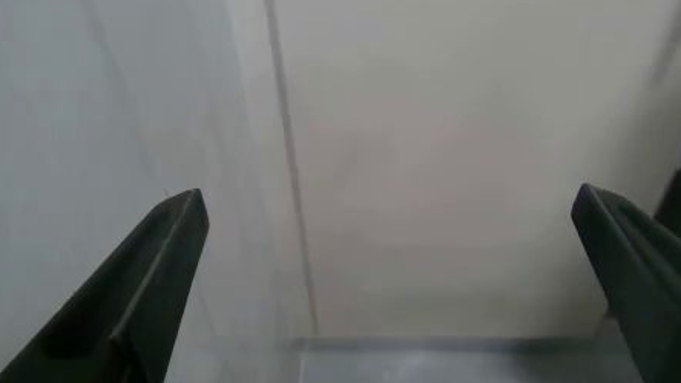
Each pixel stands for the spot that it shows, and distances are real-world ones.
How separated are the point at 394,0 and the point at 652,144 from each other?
0.969ft

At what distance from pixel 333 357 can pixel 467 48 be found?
0.557m

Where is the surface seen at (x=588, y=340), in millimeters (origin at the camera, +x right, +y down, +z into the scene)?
(388, 234, 749)

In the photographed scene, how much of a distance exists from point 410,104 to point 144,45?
264mm

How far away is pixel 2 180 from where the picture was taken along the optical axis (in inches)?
5.64

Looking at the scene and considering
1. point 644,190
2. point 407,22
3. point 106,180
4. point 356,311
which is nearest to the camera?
point 106,180

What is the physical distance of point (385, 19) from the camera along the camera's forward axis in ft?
1.322

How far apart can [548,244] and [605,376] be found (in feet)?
1.112

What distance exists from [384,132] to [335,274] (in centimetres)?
21.4

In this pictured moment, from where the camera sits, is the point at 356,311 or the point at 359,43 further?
the point at 356,311

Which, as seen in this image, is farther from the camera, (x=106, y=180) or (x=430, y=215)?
(x=430, y=215)

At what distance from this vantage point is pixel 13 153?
0.148 metres

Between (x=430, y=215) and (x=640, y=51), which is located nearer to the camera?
(x=640, y=51)

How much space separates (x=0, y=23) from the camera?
14.6cm

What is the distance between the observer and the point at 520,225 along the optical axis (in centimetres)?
55.2

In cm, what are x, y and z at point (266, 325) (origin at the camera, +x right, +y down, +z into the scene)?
(-7.9, 14.4, 52.7)

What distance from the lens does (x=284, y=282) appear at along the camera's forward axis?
614 mm

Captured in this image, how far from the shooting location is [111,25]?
205 millimetres

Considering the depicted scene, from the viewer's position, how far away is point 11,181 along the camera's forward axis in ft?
0.483

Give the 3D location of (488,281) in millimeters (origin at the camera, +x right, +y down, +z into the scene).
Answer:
(187, 113, 614)

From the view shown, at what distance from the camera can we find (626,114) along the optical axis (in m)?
0.458

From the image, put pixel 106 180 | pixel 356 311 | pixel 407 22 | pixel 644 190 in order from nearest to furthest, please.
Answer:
pixel 106 180, pixel 407 22, pixel 644 190, pixel 356 311

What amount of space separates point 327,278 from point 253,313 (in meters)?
0.156
